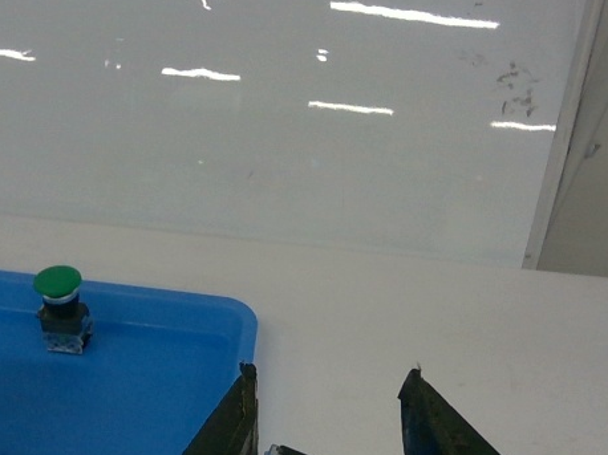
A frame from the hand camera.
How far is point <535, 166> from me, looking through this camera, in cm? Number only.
67.2
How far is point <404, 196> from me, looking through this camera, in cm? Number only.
67.1
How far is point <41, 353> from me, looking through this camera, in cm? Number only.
45.1
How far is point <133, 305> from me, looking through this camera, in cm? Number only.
49.0
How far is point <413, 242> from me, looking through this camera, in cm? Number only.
68.7
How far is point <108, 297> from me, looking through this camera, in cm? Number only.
48.8
